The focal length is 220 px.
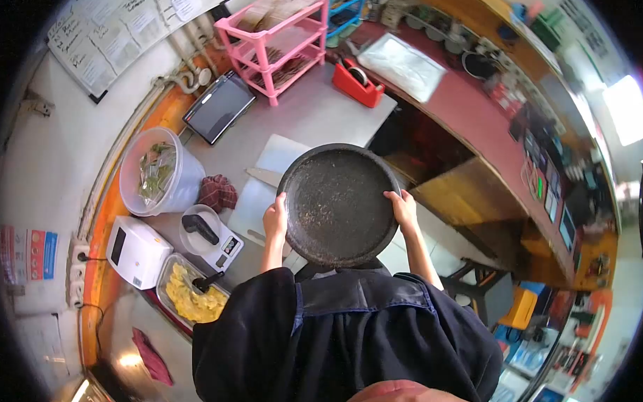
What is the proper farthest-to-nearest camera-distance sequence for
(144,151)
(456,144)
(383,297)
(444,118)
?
(456,144) → (444,118) → (144,151) → (383,297)

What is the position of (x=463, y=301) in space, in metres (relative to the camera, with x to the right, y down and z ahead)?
(0.895, 0.622, 1.035)

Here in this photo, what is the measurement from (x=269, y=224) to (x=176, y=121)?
550 millimetres

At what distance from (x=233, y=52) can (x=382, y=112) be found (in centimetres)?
57.3

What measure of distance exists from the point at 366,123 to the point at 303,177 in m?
0.35

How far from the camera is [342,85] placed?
71.6 centimetres

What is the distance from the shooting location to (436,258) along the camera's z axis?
4.674 feet

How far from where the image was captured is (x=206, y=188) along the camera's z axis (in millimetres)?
602

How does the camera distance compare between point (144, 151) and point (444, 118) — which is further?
point (444, 118)

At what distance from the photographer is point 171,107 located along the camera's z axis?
55.9 cm

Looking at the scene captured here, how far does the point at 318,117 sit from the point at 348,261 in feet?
1.66

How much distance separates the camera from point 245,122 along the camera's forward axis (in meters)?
0.71

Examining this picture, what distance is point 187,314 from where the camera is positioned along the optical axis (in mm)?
565

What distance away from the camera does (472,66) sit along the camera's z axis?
723 millimetres

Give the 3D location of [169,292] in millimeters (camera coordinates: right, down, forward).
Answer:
(-541, 314, 572)

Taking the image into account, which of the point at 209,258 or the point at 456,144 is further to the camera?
the point at 456,144

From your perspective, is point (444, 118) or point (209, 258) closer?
point (209, 258)

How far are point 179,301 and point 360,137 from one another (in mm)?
851

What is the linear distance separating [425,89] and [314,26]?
1.544 feet

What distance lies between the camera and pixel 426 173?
132.6 centimetres

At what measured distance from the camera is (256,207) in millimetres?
663

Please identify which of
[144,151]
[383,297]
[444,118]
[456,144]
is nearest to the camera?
[383,297]

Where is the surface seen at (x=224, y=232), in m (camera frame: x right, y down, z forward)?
(-0.305, 0.096, 0.627)
